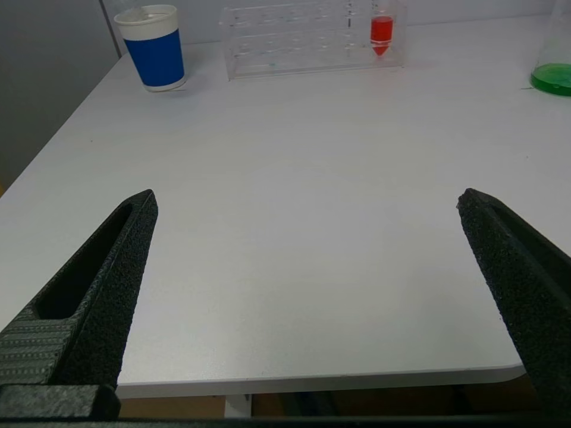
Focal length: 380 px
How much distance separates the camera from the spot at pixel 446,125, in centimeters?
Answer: 40.5 cm
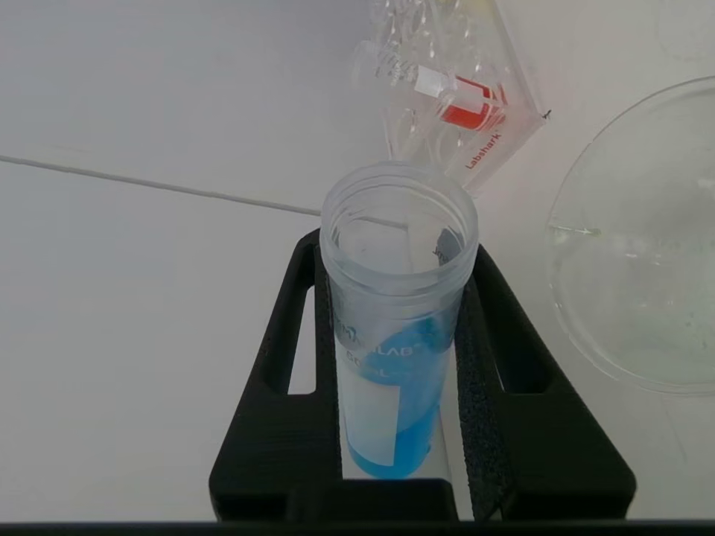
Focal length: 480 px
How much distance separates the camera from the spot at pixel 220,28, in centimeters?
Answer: 48.8 cm
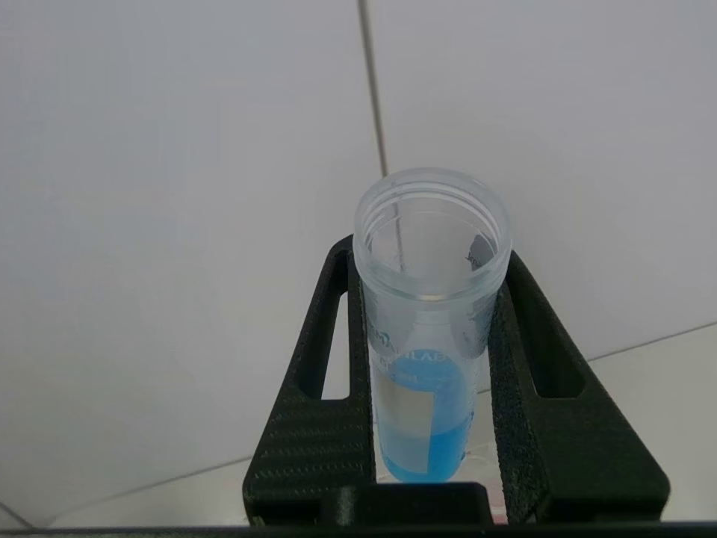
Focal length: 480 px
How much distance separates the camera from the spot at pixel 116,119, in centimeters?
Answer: 29.7 cm
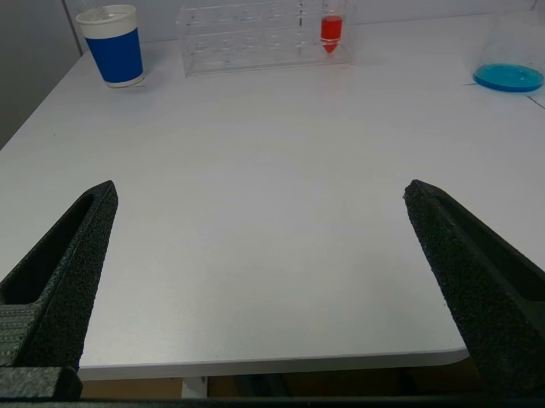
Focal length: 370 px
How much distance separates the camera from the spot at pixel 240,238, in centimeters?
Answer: 28.6 cm
